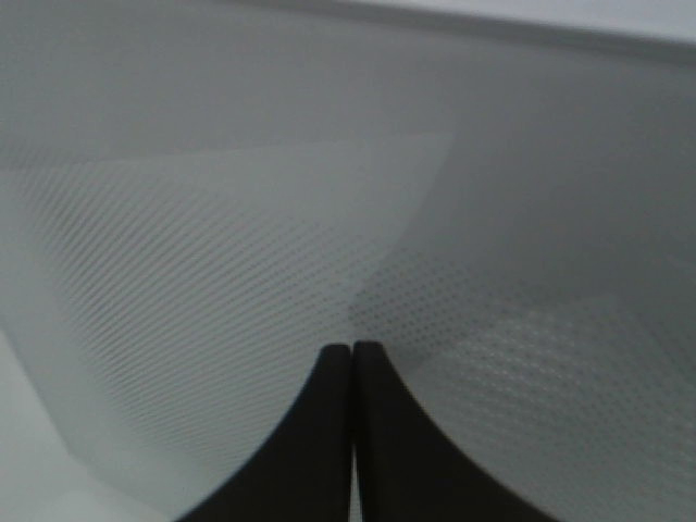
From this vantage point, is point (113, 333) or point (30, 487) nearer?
point (113, 333)

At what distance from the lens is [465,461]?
0.074m

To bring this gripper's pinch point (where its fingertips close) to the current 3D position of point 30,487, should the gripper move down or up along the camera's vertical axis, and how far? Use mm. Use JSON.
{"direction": "down", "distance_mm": 104}

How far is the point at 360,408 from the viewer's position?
0.315 feet

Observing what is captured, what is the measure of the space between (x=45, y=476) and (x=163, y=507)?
8.1 centimetres

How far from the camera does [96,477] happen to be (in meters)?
0.289

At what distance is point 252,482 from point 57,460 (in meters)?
0.295

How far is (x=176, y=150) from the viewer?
14.9 cm

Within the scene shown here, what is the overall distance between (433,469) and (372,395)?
2.3 centimetres

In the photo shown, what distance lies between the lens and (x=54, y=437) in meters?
0.317

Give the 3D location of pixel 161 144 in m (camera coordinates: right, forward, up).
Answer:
(-0.052, 0.151, 0.026)

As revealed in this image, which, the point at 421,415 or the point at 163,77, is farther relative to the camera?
the point at 163,77

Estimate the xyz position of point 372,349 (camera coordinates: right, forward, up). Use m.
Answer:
(0.006, 0.112, -0.024)

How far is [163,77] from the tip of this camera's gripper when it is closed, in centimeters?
9.1

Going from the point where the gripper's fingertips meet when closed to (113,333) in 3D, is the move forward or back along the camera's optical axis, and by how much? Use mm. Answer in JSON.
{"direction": "forward", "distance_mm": 78}

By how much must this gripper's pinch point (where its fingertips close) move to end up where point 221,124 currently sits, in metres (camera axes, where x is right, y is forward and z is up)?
(-0.032, 0.019, 0.061)

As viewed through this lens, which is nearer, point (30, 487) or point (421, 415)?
point (421, 415)

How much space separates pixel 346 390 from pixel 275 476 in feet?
0.090

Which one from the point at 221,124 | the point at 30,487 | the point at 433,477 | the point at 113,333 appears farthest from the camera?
the point at 30,487

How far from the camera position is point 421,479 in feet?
0.228

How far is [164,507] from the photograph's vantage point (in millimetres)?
268

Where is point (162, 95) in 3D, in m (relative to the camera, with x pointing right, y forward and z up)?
(-0.049, 0.144, 0.038)

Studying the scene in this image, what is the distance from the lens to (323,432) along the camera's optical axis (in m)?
0.082

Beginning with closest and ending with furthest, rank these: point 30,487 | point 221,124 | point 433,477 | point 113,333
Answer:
point 433,477, point 221,124, point 113,333, point 30,487

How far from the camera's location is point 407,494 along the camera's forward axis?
0.217 feet
